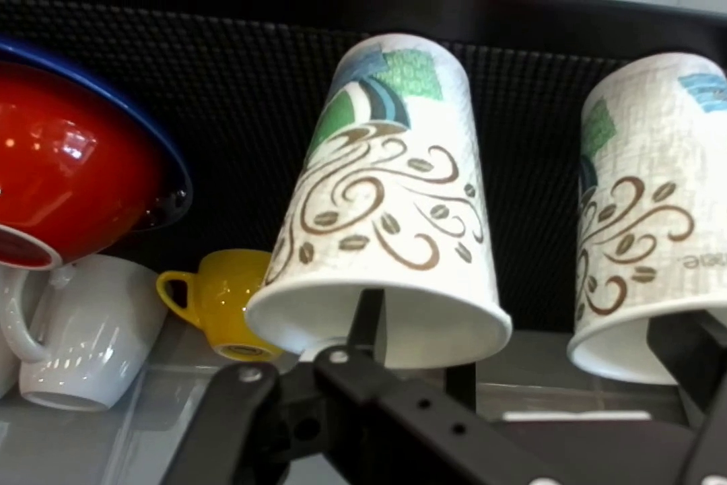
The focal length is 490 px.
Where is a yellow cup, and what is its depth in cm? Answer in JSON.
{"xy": [233, 304], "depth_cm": 33.7}
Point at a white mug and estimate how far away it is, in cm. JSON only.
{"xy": [94, 329], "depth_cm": 34.6}
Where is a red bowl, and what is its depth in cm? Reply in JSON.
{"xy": [75, 161], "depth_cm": 20.5}
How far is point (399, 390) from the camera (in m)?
0.094
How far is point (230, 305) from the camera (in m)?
0.337
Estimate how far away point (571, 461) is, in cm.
8.4
